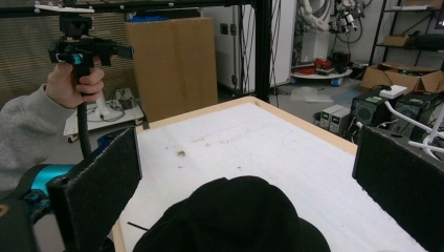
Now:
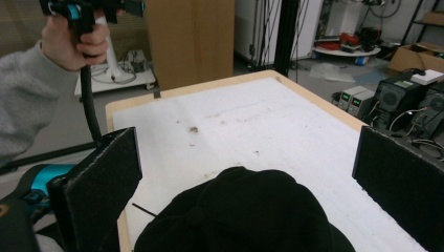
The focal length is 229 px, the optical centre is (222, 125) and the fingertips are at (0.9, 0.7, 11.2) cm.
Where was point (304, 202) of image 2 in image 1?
[276, 199]
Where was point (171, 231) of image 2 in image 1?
[163, 230]
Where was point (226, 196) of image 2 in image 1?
[208, 198]
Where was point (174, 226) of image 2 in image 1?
[166, 226]
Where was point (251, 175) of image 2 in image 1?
[230, 181]
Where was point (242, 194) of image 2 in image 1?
[222, 195]
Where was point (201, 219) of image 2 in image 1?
[188, 216]
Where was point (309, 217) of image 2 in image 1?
[281, 211]
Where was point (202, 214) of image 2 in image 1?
[188, 213]
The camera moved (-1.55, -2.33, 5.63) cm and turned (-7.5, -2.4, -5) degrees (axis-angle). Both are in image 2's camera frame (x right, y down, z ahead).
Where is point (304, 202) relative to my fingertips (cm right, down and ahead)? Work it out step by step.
In image 1: (276, 199)
Lens distortion: small
Corrected for the turn = (276, 199) rotated by (7.5, 2.4, 5) degrees = (279, 172)
Disparity in y = 172 − 202 = -30 px
Pixels from centre = 172 − 125 = 47 px
Depth = (focal length × move down − pixels from centre × move ahead) / disparity = (229 × (-2.33) − 47 × 5.63) / (-30) = (-533.57 − 264.61) / (-30) = -798.18 / (-30) = 26.6 cm
Right of the camera = (x − centre x) × depth / focal length = (304 − 222) × 26.6 / 229 = 9.5 cm
Down from the camera = (y − centre y) × depth / focal length = (202 − 125) × 26.6 / 229 = 8.9 cm
Offset = (right, down, depth) − fingertips = (9.5, 8.9, 26.6) − (0.9, 0.7, 11.2) = (8.6, 8.2, 15.4) cm
Between the fingers? no
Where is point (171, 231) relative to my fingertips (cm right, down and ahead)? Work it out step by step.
In image 1: (163, 230)
Lens distortion: small
Corrected for the turn = (163, 230) rotated by (7.5, 2.4, 5) degrees = (169, 190)
Disparity in y = 190 − 231 = -41 px
Pixels from centre = 190 − 125 = 65 px
Depth = (focal length × move down − pixels from centre × move ahead) / disparity = (229 × (-2.33) − 65 × 5.63) / (-41) = (-533.57 − 365.95) / (-41) = -899.52 / (-41) = 21.9 cm
Right of the camera = (x − centre x) × depth / focal length = (171 − 222) × 21.9 / 229 = -4.9 cm
Down from the camera = (y − centre y) × depth / focal length = (231 − 125) × 21.9 / 229 = 10.1 cm
Offset = (right, down, depth) − fingertips = (-4.9, 10.1, 21.9) − (0.9, 0.7, 11.2) = (-5.8, 9.4, 10.7) cm
Between the fingers? no
